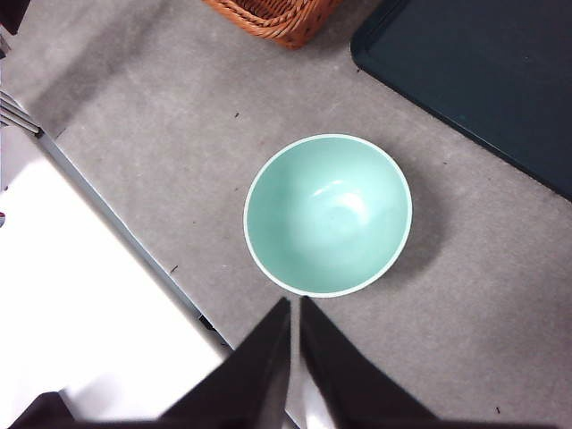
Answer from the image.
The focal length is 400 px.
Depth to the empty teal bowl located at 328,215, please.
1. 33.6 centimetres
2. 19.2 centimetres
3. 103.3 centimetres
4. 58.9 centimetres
1
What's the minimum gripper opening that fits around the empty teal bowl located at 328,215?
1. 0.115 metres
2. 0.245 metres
1
